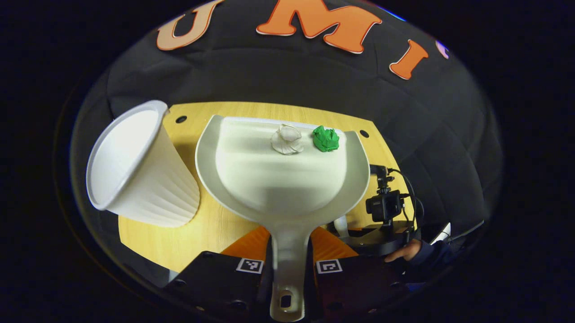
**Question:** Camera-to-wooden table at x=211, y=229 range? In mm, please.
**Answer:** 263

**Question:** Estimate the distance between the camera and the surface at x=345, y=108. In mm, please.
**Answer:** 648

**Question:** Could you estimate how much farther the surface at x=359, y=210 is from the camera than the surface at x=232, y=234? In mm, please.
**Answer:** 95

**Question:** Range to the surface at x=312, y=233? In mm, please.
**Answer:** 111

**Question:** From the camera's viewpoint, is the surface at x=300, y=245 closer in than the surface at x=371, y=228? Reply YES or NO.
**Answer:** YES.

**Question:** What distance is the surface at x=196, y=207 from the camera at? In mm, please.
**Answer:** 275

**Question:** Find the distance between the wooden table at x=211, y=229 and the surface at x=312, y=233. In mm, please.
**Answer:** 271

